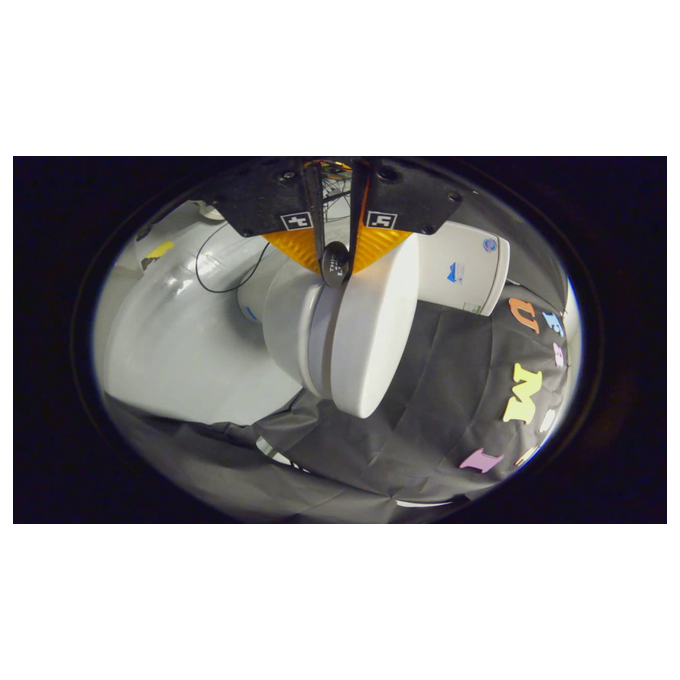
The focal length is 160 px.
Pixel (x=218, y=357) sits 38 cm from the camera.
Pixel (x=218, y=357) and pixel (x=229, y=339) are 7 cm apart.
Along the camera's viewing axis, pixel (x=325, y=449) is 68 cm out.
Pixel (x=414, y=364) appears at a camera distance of 88 cm.
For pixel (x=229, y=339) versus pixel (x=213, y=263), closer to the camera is pixel (x=213, y=263).
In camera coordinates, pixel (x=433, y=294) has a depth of 49 cm.
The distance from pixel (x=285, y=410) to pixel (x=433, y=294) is 92 cm.
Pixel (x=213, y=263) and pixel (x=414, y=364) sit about 104 cm from each other.
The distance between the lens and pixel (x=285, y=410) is 77 cm.
